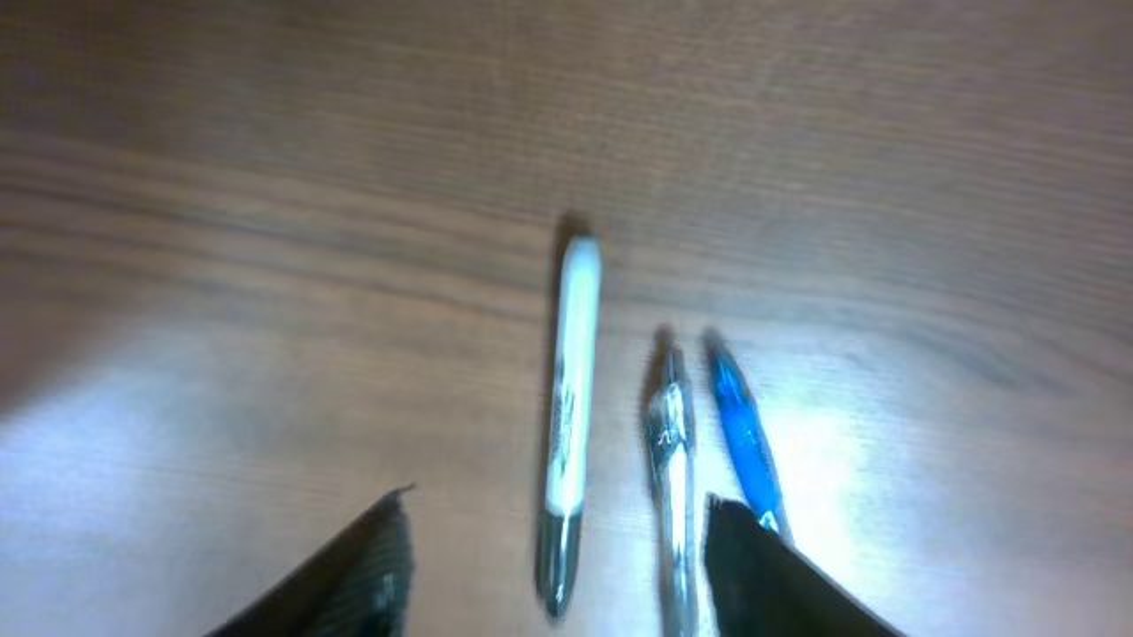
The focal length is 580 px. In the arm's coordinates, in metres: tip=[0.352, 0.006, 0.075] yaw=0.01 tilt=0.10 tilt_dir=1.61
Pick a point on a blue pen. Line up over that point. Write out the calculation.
Blue pen: pixel (749, 450)
Going straight down, the gripper lands at: (563, 356)
Offset right in the picture ≈ 0.057 m
Offset up in the picture ≈ -0.031 m
Picture right, in the arm's axes = (cos(yaw), sin(yaw)) = (cos(0.01), sin(0.01)) = (1.000, 0.010)
Picture up, in the arm's axes = (-sin(yaw), cos(yaw)) = (-0.010, 1.000)
Move = offset right × picture right + offset up × picture up = 0.057 × (1.000, 0.010) + (-0.031) × (-0.010, 1.000) = (0.057, -0.030) m
Goal = tip + move = (0.352, 0.006) + (0.057, -0.030) = (0.409, -0.024) m
Length of the move = √(0.057² + (-0.030)²) = 0.064 m
Already lined up (within 0.02 m)? 0.064 ≥ 0.02, so no
